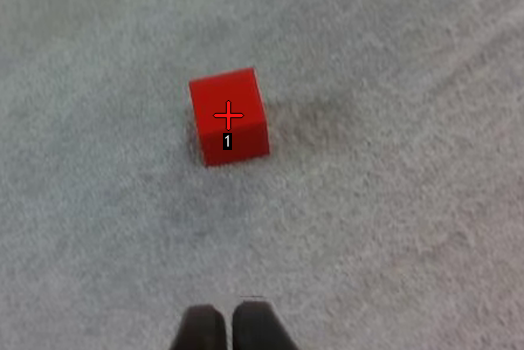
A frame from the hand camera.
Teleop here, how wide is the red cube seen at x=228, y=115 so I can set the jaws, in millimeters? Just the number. 39
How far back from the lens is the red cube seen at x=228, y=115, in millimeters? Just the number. 391
